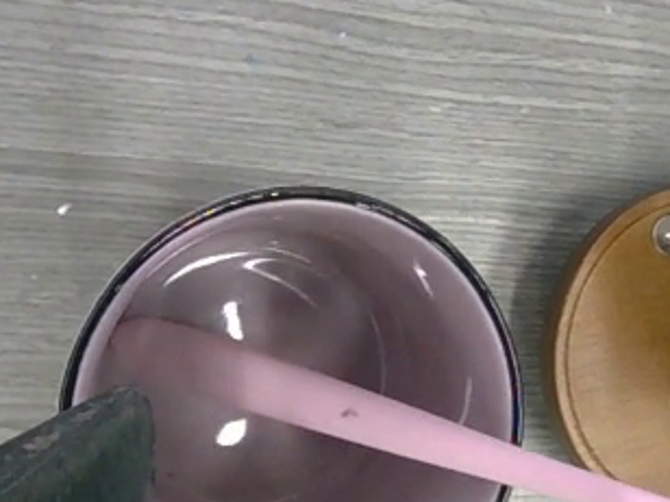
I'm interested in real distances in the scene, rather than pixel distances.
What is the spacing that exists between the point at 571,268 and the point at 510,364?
82 mm

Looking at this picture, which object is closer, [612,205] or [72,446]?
[72,446]

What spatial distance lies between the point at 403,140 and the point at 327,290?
0.049 meters

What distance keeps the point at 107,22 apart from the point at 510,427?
14.9 cm

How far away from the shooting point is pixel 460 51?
0.274 metres

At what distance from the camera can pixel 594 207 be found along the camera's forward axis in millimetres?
283

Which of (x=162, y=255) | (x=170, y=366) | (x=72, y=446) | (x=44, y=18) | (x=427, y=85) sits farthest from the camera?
(x=427, y=85)

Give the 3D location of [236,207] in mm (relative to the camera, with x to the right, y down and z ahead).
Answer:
(-17, -8, 172)

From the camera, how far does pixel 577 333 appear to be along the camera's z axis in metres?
0.253

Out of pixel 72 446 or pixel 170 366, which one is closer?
pixel 72 446

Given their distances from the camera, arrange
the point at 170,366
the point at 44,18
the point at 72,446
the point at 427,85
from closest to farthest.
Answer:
the point at 72,446
the point at 170,366
the point at 44,18
the point at 427,85

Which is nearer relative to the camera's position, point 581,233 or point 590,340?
point 590,340

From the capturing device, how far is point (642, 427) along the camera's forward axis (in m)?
0.258

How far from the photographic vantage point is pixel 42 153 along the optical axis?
0.249 m

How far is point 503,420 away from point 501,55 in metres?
0.130

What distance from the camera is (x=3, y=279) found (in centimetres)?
24.7

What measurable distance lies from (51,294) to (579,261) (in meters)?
0.140

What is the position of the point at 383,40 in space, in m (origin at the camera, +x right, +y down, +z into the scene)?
(0.015, -0.059, 0.269)

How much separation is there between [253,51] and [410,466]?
4.71 inches

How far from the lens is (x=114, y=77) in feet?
0.831

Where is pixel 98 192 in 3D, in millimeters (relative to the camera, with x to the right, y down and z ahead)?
(-60, -15, 252)

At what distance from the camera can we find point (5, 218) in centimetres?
24.7

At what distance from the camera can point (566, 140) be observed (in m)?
0.281
